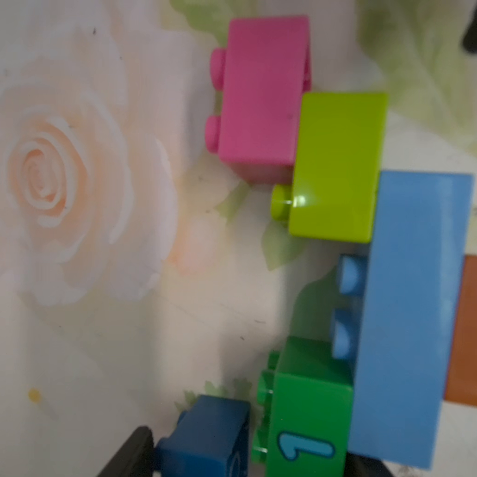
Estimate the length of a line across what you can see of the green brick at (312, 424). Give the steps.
Actual span: about 2.2 cm
Endpoints: (264, 418), (348, 429)
Apparent span = sqrt((348 - 264)^2 + (429 - 418)^2) = 85 px
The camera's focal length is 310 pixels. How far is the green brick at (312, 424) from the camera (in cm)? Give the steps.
Distance = focal length * actual span / apparent span = 310 * 2.2 / 85 = 8.0 cm
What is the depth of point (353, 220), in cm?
7.4
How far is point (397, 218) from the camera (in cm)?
7.2
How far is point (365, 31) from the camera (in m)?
0.099
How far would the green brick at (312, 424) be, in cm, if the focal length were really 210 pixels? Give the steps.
Distance = focal length * actual span / apparent span = 210 * 2.2 / 85 = 5.4 cm
